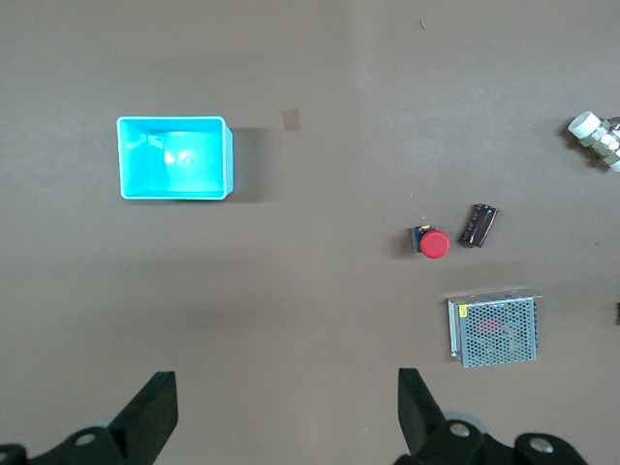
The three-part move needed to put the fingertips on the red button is 17.4 cm right, 2.6 cm up and 33.8 cm forward.
